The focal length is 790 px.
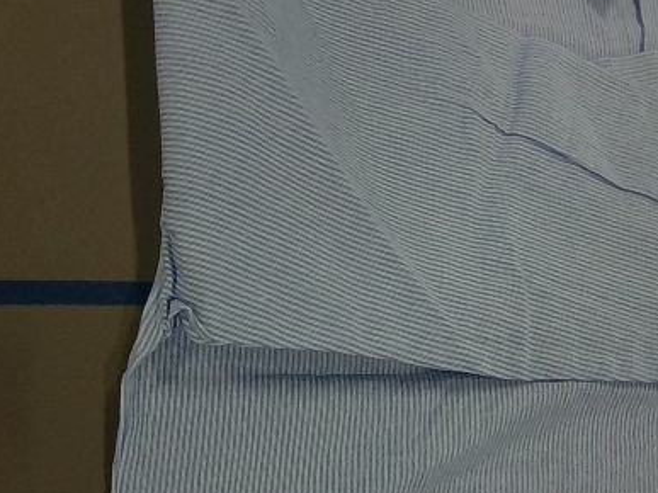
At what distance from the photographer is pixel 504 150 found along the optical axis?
0.395 m

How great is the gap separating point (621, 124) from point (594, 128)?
0.056 feet

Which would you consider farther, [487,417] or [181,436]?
[487,417]

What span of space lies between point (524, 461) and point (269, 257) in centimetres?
14.6

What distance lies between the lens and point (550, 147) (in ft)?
1.313

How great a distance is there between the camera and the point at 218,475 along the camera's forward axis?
1.005ft

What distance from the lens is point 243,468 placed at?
311 mm

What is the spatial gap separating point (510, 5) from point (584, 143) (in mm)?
83

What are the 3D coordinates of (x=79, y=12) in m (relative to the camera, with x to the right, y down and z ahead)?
(-0.108, -0.101, 0.350)

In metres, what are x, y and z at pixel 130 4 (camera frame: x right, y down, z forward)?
(-0.088, -0.107, 0.359)

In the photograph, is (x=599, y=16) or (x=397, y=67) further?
(x=599, y=16)

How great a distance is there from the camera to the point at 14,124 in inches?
12.83

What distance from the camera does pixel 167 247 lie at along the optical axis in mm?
317

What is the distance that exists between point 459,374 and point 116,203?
16.6 cm

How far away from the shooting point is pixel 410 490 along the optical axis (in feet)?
1.071

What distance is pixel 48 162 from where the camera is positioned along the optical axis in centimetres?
32.6

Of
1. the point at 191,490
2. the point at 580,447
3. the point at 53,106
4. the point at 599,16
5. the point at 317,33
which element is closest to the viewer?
the point at 191,490

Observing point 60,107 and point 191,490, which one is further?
point 60,107

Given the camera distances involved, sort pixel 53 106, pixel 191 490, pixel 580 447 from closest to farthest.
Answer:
pixel 191 490 → pixel 53 106 → pixel 580 447

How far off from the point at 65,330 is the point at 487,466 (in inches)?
7.35

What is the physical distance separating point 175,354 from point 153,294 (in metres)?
0.026

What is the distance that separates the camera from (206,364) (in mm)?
320

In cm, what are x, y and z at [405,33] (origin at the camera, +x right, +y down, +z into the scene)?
(3.7, -10.4, 39.8)
